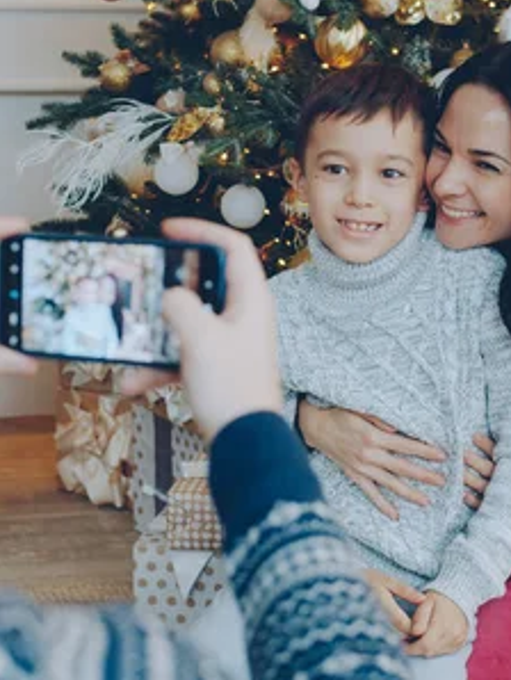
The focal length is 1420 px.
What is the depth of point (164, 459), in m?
2.748
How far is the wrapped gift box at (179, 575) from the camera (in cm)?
209.9
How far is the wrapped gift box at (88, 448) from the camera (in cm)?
294.9
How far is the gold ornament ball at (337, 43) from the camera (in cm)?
226.6
